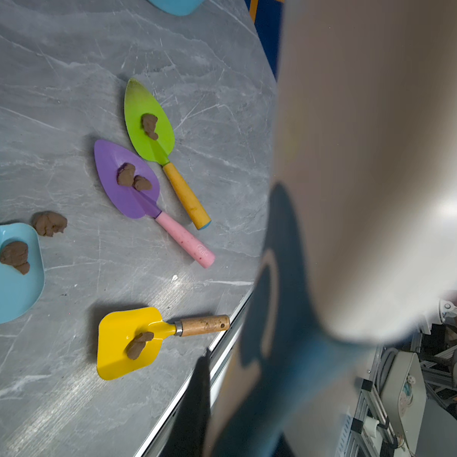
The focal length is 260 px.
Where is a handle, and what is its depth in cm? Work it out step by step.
Pixel: (183, 237)
Edges: (159, 215), (212, 263)
Size in the image = sqrt((212 - 159)^2 + (263 - 215)^2) = 72 px
Physical size: about 10.0 cm
Distance from the camera = focal length * physical size / size in the image = 260 * 10.0 / 72 = 36.1 cm
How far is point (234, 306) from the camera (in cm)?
45.1
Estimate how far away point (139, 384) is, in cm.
33.0
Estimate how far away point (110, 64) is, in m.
0.342
